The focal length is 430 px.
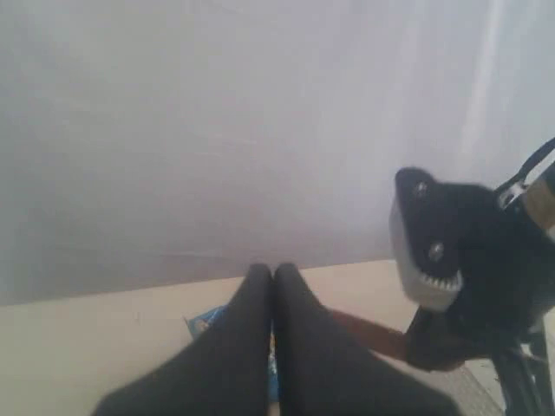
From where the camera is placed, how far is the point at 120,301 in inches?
25.36

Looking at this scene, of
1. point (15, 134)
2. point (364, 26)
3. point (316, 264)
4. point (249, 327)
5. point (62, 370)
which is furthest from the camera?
point (316, 264)

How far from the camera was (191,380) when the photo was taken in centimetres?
6.1

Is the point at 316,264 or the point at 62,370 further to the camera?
the point at 316,264

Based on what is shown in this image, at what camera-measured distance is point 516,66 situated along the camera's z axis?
1.073m

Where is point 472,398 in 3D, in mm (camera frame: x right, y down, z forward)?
(197, 210, 432)

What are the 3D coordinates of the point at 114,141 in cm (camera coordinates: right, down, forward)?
(-29.9, -8.7, 79.3)

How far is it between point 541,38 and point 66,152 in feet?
3.670

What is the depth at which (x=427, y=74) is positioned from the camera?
985mm

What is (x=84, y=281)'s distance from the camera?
87.3 centimetres

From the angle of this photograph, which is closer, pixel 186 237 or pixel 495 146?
pixel 186 237

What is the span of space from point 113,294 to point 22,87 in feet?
1.216

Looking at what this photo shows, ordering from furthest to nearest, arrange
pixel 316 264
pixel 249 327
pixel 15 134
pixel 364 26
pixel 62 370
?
pixel 316 264, pixel 364 26, pixel 15 134, pixel 62 370, pixel 249 327

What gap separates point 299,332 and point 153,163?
31.34 inches

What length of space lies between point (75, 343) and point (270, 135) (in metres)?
0.531

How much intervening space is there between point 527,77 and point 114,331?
1.117 meters

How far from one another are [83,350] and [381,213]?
779 millimetres

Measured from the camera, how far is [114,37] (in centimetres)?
72.8

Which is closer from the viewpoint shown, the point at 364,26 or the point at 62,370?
the point at 62,370

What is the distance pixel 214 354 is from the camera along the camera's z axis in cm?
7.1

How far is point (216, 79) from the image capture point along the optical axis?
0.815 m

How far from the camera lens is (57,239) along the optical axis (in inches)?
32.34

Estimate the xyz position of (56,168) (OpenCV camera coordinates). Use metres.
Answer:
(-0.394, -0.036, 0.774)
